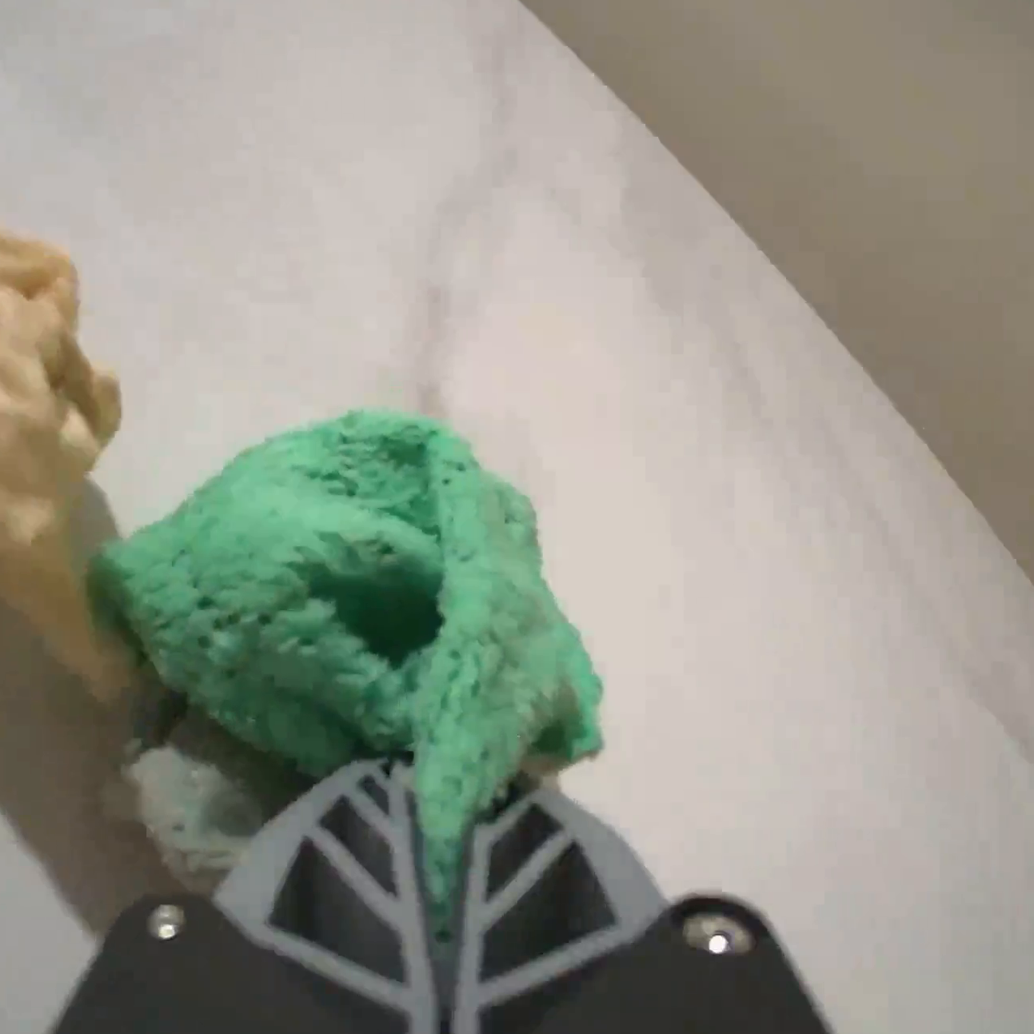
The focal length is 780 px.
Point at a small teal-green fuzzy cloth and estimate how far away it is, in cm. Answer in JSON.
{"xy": [349, 600], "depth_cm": 10.6}
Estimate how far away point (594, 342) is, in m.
0.322
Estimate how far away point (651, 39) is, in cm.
75.0
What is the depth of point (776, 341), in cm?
50.0
